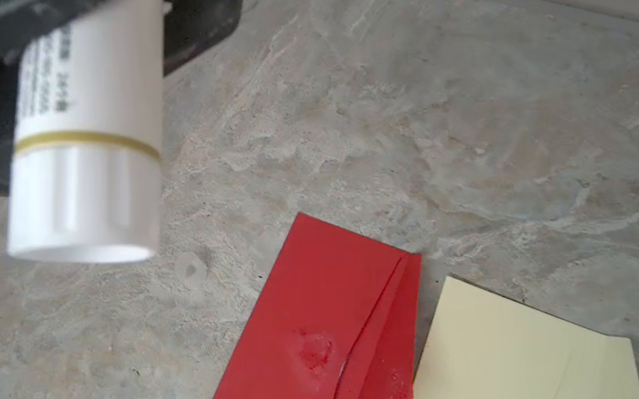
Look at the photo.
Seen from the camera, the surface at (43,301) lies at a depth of 0.468 metres.
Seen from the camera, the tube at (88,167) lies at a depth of 0.066 metres.
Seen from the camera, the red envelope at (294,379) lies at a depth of 0.398 metres.
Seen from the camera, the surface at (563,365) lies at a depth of 0.382 metres.
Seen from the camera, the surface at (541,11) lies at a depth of 0.529 metres.
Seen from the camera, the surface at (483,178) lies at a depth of 0.457 metres.
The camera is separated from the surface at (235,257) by 0.457 metres.
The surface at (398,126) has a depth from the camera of 0.495 metres.
